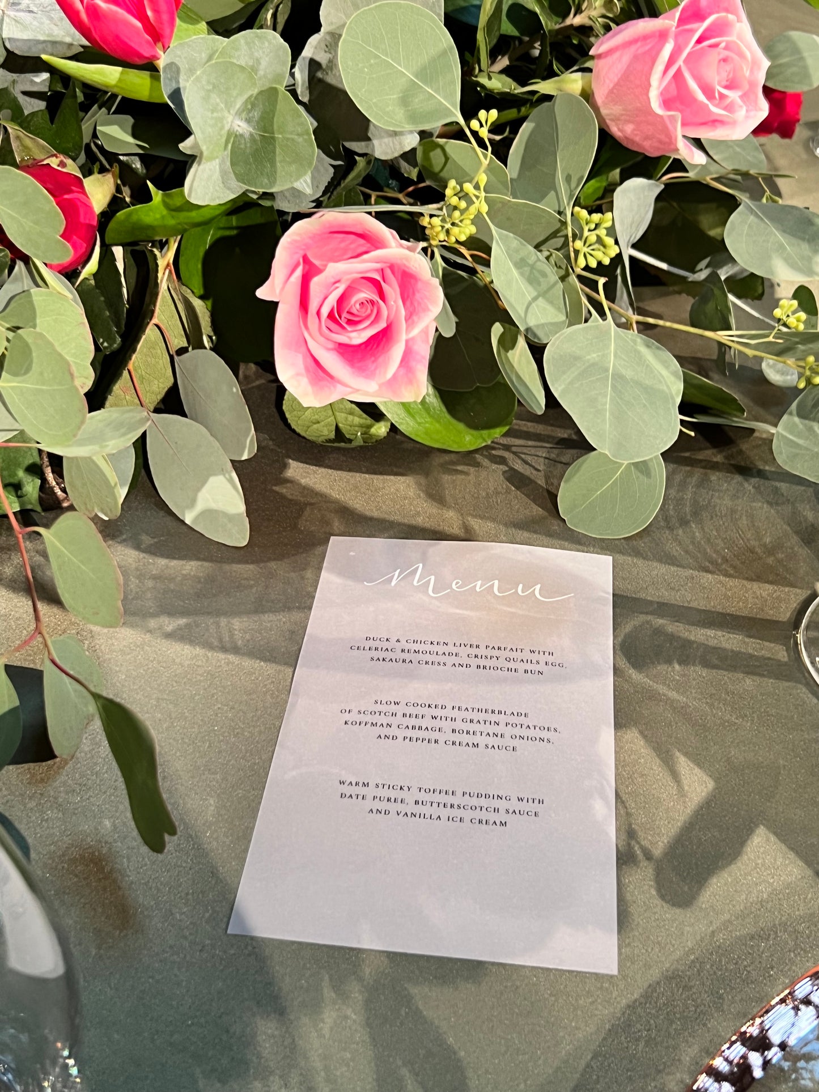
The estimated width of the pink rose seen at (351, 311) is 0.085 m.
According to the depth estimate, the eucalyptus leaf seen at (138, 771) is 0.453 m from the camera.
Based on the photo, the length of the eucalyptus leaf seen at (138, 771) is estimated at 0.064 m.
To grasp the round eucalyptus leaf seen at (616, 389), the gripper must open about 0.068 m.
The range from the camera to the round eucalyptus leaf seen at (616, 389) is 0.498 m.
